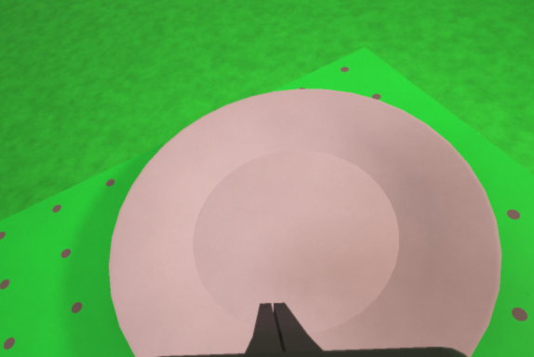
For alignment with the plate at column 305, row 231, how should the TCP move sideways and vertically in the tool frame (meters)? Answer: The move is 0.034 meters to the right and 0.005 meters up.
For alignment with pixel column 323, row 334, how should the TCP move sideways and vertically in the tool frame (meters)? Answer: The move is 0.037 meters to the right and 0.049 meters down.
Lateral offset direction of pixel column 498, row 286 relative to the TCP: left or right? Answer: Pretty sure it's right.
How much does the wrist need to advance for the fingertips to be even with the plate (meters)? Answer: About 0.123 meters.
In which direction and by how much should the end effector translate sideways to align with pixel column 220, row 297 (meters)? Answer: 0.027 meters to the left.
